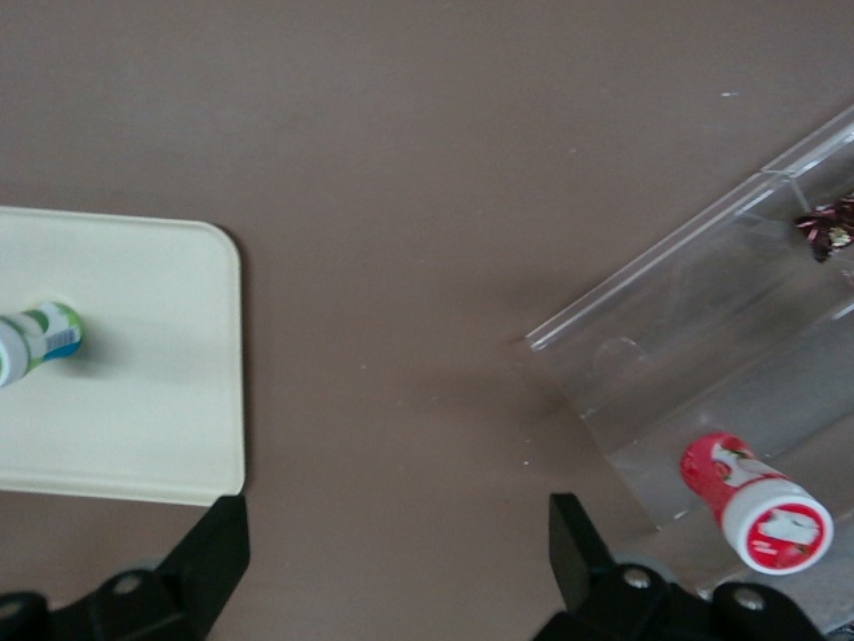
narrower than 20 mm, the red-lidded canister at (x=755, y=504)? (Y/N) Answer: N.
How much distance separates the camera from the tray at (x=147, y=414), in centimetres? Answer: 47.4 cm.
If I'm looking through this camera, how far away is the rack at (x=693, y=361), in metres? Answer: 0.449 m.
